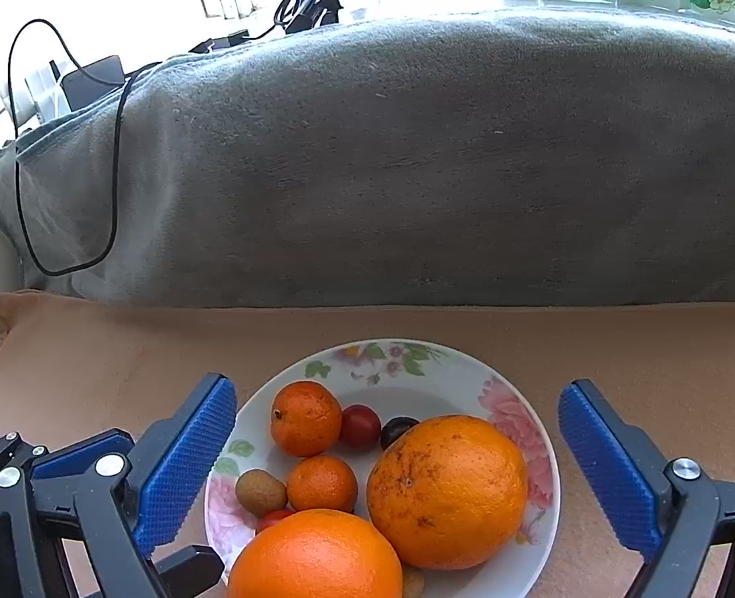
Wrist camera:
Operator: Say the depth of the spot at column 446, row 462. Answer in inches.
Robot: 5.8 in.
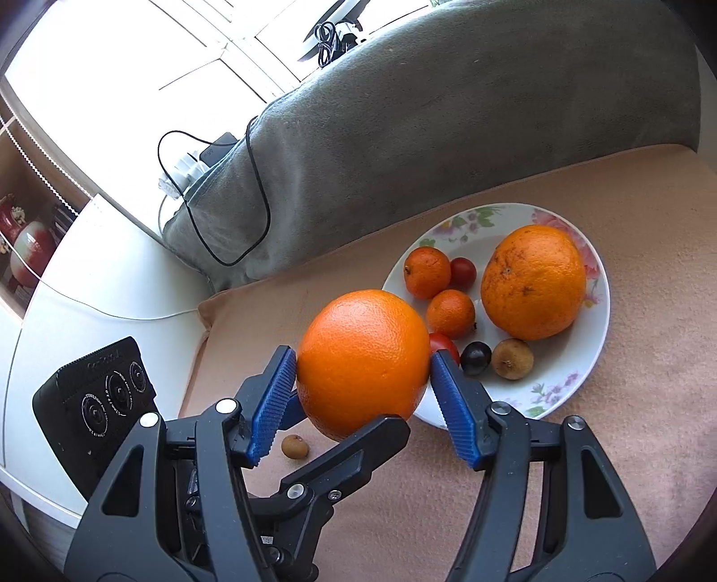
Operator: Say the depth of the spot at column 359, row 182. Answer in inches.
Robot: 9.8 in.
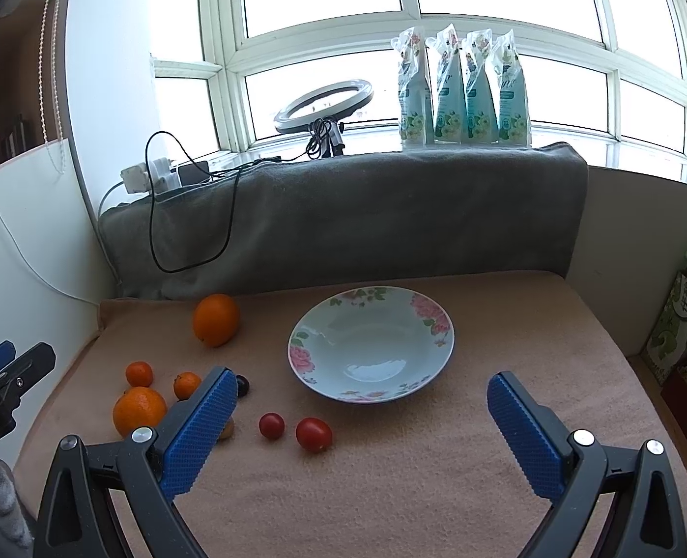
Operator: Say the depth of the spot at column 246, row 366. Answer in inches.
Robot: 13.7 in.
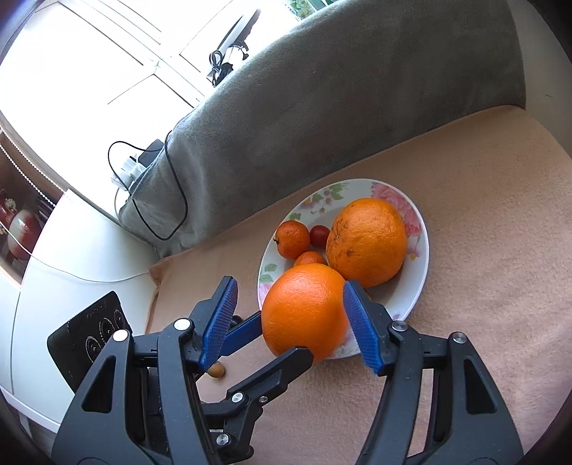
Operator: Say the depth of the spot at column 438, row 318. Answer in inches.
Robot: 5.0 in.
